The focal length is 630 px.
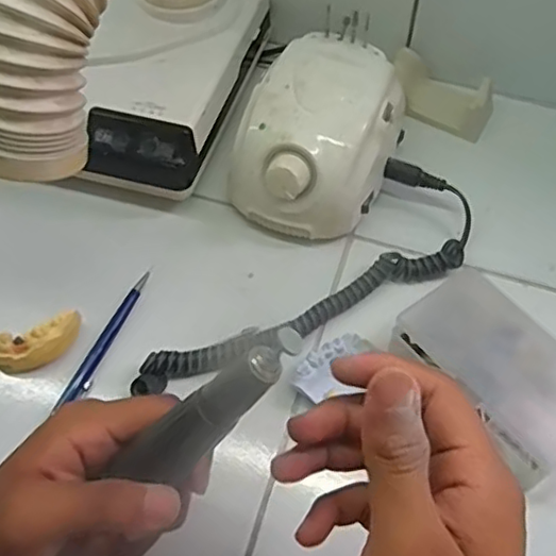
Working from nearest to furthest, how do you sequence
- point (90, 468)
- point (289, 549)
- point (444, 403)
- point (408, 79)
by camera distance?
point (444, 403) < point (90, 468) < point (289, 549) < point (408, 79)

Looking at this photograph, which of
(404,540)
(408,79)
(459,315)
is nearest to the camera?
(404,540)

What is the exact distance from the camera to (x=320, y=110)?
16.45 inches

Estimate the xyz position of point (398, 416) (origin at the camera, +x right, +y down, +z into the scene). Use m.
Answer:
(0.043, 0.048, 0.225)

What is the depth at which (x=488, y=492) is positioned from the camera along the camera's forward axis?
0.222m

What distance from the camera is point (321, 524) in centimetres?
27.2

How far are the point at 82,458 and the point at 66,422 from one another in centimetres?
1.8

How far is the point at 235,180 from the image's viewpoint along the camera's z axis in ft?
1.481

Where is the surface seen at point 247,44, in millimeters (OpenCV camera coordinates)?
(-24, -187, 489)

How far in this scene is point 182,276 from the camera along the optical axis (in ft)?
1.438

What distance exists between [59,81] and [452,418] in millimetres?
251

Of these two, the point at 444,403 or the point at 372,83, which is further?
the point at 372,83

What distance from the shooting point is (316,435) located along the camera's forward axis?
0.889 ft

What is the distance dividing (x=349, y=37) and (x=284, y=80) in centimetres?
6.6

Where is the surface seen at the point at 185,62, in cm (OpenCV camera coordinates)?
(-6.9, -16.2, 46.2)

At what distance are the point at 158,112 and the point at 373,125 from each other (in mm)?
149

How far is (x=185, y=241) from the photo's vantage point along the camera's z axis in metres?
0.453

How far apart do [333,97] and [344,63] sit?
0.033 metres

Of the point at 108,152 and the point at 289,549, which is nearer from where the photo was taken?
the point at 289,549

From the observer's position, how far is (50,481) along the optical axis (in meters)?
0.286

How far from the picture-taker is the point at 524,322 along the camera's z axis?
15.26 inches

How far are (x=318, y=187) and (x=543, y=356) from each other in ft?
0.583

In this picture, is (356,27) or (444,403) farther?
(356,27)
